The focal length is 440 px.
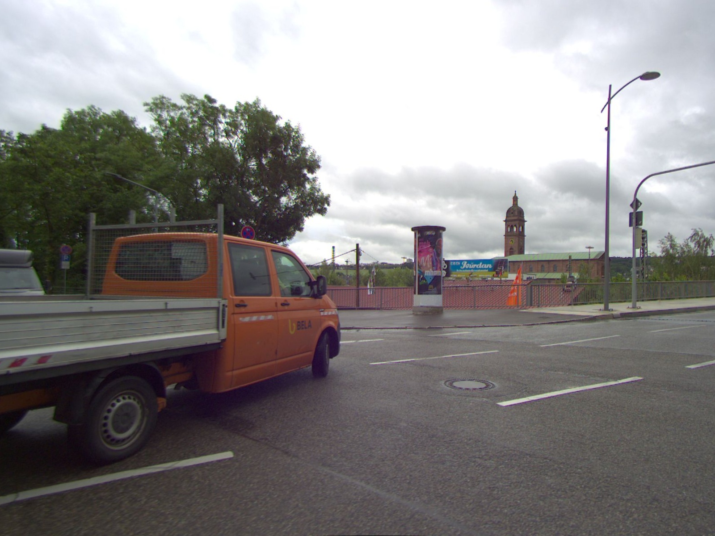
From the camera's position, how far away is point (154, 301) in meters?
4.29

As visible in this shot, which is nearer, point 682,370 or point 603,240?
point 682,370

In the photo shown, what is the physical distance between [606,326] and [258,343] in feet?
36.8

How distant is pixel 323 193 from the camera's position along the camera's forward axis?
29.9 metres

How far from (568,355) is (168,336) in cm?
690

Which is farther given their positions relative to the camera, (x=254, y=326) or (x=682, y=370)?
(x=682, y=370)

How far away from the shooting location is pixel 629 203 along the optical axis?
18090 millimetres

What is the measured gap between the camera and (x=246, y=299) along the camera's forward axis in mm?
4901

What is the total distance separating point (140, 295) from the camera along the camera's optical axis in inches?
177

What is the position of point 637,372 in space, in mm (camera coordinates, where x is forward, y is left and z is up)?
(6601, -4321, -1553)

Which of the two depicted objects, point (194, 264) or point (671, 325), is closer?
point (194, 264)

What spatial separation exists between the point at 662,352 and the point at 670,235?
144 ft

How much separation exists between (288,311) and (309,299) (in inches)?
20.9

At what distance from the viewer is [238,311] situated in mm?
4787

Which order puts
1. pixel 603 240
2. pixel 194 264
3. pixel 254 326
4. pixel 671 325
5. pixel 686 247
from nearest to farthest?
pixel 194 264 < pixel 254 326 < pixel 671 325 < pixel 603 240 < pixel 686 247

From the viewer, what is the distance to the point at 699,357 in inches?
301

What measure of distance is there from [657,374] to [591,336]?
14.4 ft

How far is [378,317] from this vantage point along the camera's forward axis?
16.6m

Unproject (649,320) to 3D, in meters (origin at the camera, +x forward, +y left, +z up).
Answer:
(14.05, -9.57, -1.67)

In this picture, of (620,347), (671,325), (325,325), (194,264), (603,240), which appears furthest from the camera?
(603,240)

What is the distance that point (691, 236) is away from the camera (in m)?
40.1

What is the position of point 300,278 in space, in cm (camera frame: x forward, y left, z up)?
(602, 77, -14)

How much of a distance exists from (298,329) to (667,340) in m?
8.82
